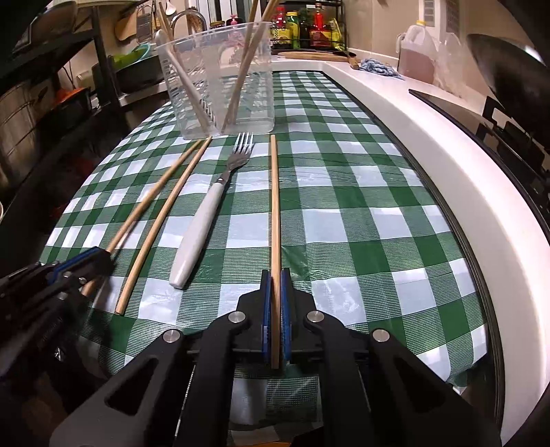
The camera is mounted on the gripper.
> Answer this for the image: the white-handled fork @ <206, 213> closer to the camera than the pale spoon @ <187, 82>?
Yes
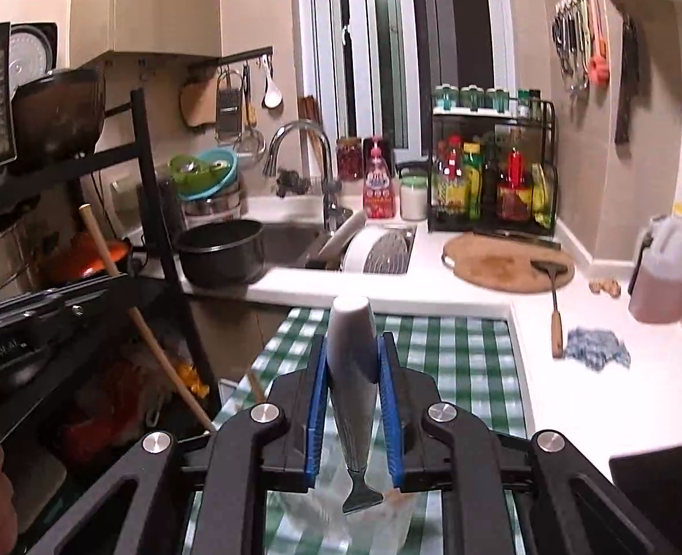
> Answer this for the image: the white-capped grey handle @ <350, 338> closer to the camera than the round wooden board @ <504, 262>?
Yes
